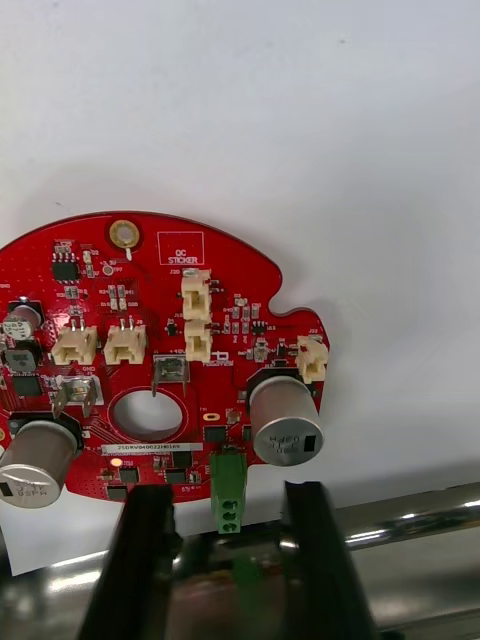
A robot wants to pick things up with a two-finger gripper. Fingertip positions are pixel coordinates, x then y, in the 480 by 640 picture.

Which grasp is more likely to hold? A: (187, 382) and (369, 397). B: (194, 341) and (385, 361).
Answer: A

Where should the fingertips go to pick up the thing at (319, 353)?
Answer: [[215, 384], [341, 409]]

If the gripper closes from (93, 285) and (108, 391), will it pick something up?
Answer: Yes

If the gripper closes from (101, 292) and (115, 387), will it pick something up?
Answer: Yes

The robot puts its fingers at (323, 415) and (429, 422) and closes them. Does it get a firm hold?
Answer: No

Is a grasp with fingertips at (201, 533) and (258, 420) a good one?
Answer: No

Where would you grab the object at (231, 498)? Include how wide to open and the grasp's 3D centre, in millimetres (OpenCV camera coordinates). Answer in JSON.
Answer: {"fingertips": [[171, 483], [280, 479]], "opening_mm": 31, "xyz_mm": [-1, 49, 112]}

